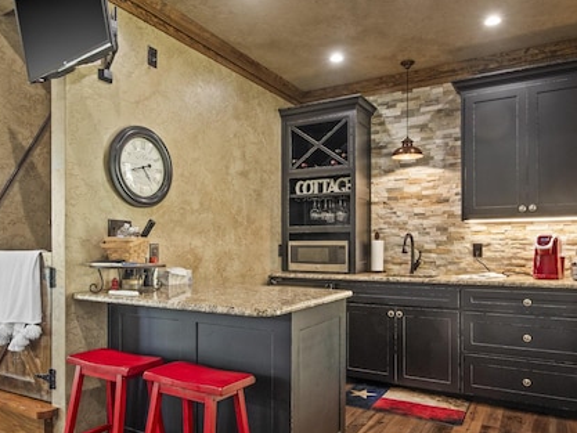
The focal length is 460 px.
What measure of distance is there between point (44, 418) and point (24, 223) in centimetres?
137

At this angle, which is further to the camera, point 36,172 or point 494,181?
point 494,181

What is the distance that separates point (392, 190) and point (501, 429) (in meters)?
2.39

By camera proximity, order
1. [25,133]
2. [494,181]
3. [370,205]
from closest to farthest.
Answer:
[25,133]
[494,181]
[370,205]

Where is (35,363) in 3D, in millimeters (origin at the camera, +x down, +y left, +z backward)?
(879, 1516, -2671)

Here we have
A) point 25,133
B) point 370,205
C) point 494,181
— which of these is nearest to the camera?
point 25,133

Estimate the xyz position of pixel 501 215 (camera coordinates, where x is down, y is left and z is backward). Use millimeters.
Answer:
(-5, -1729, -3786)

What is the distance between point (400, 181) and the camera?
4.64 m

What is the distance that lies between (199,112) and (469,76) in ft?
7.89

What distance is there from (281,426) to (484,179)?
274 cm

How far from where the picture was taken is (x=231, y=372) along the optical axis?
2079 mm

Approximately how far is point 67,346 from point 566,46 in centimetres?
434

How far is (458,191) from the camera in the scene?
4.36 m

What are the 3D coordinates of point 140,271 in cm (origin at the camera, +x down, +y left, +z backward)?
(35, 94, -288)

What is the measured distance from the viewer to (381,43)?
13.0ft

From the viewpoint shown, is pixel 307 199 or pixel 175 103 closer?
pixel 175 103

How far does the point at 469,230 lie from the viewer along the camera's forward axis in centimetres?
429

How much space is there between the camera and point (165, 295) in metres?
2.55

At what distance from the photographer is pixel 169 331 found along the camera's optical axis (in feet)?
8.17

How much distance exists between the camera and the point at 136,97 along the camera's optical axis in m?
3.08

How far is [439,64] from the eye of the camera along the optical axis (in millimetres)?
4369

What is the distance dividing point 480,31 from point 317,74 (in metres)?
1.52

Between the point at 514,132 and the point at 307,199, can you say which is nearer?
the point at 514,132
